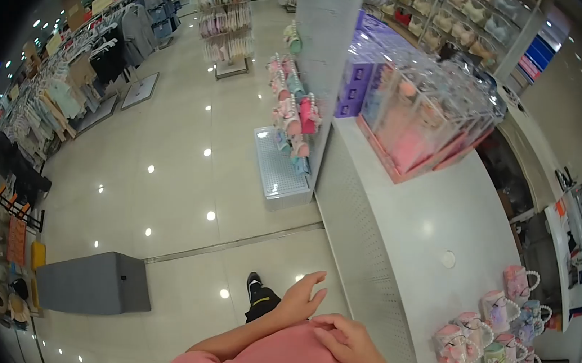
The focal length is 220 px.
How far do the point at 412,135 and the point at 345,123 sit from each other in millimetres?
285

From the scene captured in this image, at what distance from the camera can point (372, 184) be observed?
69.3 cm

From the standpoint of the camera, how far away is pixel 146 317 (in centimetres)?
128.3

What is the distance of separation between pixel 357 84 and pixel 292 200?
1073 mm

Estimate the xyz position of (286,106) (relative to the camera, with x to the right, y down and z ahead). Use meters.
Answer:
(-0.023, -0.320, 0.900)

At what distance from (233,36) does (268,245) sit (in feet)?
7.144

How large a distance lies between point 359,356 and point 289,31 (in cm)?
123.7

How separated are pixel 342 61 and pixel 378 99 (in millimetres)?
170

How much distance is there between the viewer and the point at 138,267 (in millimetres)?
1249

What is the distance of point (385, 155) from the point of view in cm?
69.9

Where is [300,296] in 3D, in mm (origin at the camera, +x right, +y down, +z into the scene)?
(16, 233, 406)

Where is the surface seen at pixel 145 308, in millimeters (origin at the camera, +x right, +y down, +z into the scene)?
(-1202, 950, 1256)

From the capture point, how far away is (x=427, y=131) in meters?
0.493

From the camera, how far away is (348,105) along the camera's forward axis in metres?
0.758

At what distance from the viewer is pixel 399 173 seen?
2.140ft

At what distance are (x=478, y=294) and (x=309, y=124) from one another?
96.6cm

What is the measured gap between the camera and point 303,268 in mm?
1455

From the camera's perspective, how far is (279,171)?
56.29 inches
